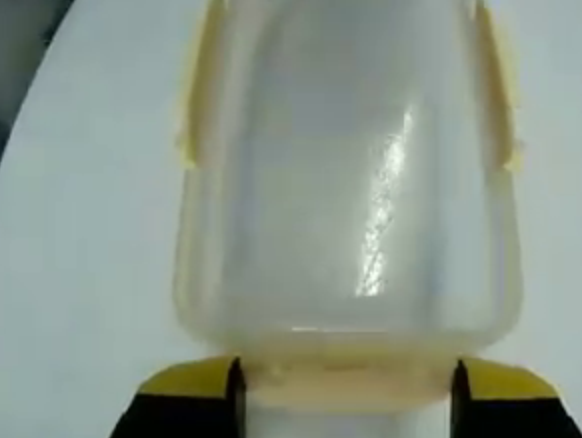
**nearer the camera? the container at (349, 157) or point (577, 89)**
The container at (349, 157).

**Along the viewing direction, how far away is point (139, 171)?**
23.5 centimetres.

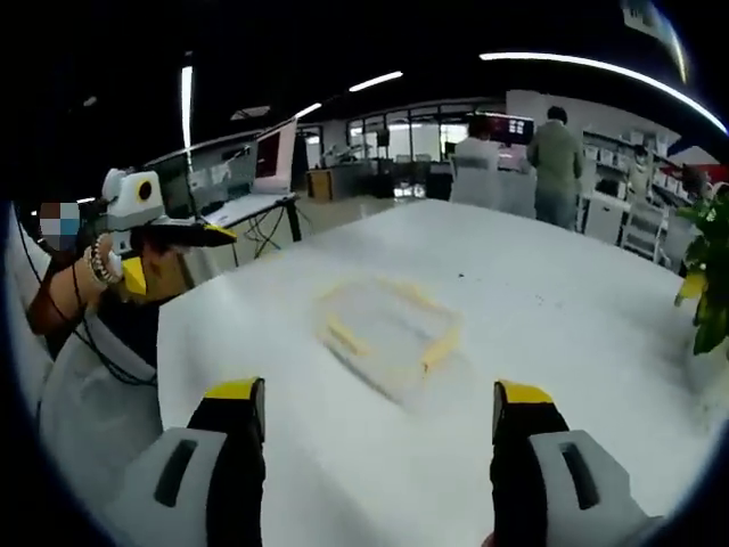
**nearer the camera? point (297, 327) or point (527, 115)**
Point (297, 327).

**Along the viewing direction, how far away is the container at (387, 323)?**
37.4 centimetres.

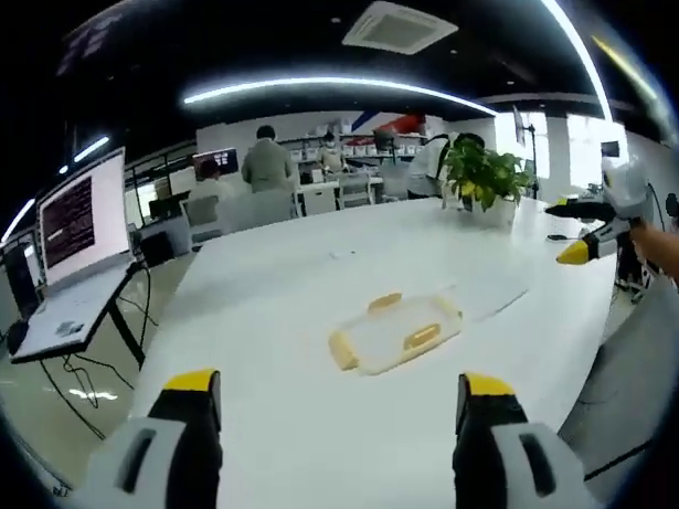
**nearer the camera? the white table at (267, 314) or the plant at (480, 176)**
The white table.

**Along the viewing direction, how far away is point (512, 186)?**
65.2 centimetres.

